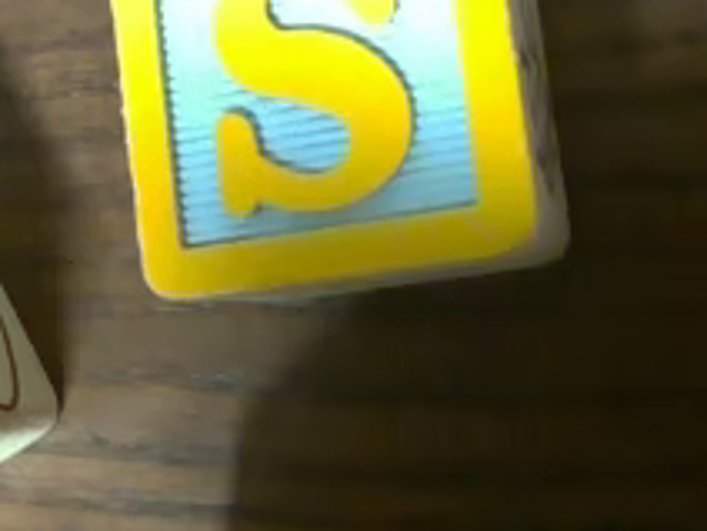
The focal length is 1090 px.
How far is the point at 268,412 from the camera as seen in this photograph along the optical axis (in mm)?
110

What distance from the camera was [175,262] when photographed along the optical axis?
0.08m

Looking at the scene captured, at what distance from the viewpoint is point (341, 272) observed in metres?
0.08

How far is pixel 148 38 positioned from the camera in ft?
0.27

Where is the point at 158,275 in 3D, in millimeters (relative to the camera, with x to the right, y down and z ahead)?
(-15, 1, 81)

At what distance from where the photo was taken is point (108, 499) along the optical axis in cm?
11.4

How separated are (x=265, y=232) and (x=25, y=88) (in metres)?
0.05

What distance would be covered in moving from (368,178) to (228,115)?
1.2 cm

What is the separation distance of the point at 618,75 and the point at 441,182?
3.4 centimetres

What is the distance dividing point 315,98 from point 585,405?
42mm

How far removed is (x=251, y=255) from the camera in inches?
3.13

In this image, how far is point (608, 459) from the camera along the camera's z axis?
0.332 ft

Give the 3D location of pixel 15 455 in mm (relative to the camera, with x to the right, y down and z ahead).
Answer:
(-37, 21, 118)

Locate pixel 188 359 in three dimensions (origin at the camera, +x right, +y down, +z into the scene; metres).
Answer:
(-0.017, 0.010, 0.112)

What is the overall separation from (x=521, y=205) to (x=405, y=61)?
0.01 meters

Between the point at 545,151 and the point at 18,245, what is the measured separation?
6.1 cm

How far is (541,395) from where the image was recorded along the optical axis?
0.10 m

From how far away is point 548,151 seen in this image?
86mm
